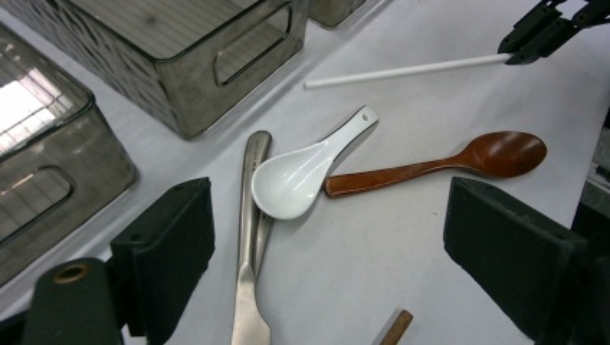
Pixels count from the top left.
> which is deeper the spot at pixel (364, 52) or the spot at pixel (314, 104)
the spot at pixel (364, 52)
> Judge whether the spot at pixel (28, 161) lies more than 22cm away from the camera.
no
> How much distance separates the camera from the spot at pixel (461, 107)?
28.4cm
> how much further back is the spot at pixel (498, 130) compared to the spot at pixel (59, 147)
12.6cm
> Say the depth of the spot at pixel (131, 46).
17.4cm
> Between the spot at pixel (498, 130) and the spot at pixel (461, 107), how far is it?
3.8cm
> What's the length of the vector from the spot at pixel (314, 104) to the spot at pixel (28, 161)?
19.1cm
